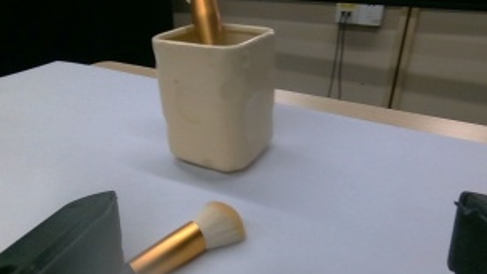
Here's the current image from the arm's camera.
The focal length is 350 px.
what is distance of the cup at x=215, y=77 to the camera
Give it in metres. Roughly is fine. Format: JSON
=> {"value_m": 0.25}
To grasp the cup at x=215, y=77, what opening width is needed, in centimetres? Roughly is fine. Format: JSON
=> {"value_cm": 9}
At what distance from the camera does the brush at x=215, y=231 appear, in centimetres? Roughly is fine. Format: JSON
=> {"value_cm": 22}
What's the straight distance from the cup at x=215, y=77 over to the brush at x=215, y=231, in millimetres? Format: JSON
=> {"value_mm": 111}
